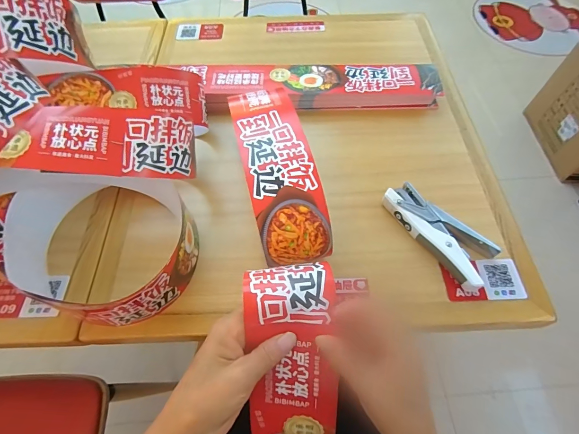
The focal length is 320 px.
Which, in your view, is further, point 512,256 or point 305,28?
point 305,28

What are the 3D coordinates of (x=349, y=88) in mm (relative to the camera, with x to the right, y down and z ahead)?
(105, -224, 551)

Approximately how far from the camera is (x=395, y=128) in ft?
1.831

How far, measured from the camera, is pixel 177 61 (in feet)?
2.128

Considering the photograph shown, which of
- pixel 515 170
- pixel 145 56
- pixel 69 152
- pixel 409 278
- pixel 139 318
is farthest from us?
pixel 515 170

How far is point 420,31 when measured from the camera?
2.268 ft

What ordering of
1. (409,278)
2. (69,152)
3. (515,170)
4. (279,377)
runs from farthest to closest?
(515,170) > (409,278) > (69,152) > (279,377)

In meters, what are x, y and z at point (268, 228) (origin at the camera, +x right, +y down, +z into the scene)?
(-0.023, 0.013, 0.345)

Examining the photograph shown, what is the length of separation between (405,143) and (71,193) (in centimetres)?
52.9

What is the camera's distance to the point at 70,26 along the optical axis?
1.289 ft

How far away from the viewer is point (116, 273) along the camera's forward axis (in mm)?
431

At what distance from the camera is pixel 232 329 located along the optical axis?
0.847ft

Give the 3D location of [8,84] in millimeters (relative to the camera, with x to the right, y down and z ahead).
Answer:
(-300, -141, 338)

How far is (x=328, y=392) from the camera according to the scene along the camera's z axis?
0.278 meters

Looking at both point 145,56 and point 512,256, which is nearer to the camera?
point 512,256

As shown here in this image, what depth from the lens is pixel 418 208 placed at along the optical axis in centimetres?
44.7

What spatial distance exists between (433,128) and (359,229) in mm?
246

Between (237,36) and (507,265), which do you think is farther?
(237,36)

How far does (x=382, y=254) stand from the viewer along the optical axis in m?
0.444

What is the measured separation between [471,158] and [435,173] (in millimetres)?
70

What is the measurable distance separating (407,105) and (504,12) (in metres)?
2.081

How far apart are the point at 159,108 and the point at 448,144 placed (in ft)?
1.523

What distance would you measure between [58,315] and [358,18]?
0.815m
